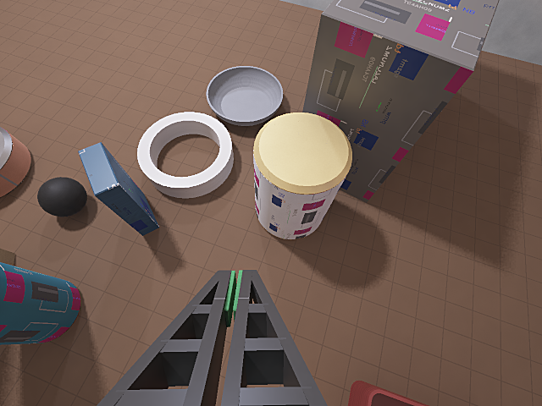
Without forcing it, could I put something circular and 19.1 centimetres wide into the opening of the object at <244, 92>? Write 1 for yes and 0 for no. 0
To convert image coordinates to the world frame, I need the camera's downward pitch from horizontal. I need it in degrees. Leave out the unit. 65
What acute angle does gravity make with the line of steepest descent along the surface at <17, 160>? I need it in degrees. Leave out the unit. 0
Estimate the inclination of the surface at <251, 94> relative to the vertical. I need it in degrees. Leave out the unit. 90
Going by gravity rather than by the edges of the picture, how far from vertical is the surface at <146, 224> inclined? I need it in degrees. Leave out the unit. 0
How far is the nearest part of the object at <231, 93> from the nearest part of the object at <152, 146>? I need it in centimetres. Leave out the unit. 0.8
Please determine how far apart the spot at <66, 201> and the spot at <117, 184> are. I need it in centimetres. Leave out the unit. 10.1
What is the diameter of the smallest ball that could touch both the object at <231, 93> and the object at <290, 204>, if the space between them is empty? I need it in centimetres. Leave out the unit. 7.2
